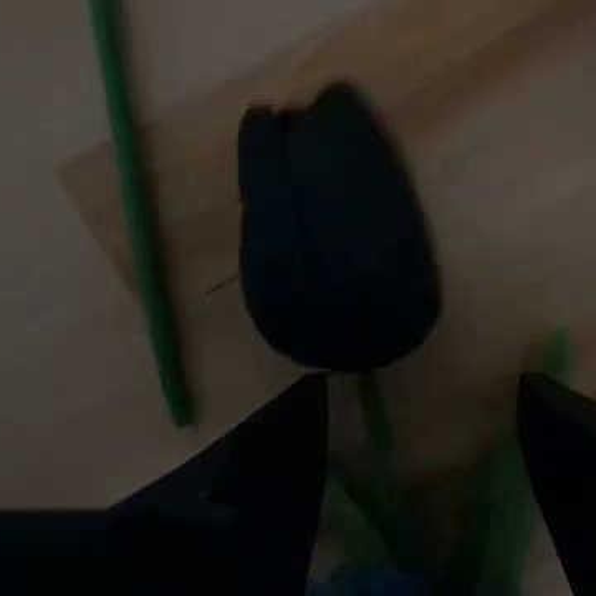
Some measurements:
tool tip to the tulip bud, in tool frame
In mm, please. You'd move 17 millimeters to the left, 34 millimeters up and 1 millimeter forward.
